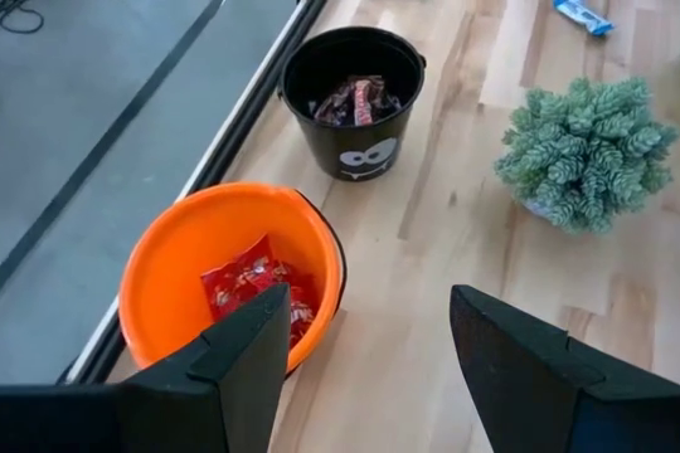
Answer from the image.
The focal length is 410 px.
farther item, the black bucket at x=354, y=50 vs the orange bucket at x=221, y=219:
The black bucket
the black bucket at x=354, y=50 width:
0.141 meters
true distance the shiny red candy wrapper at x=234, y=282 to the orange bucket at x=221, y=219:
0.062 meters
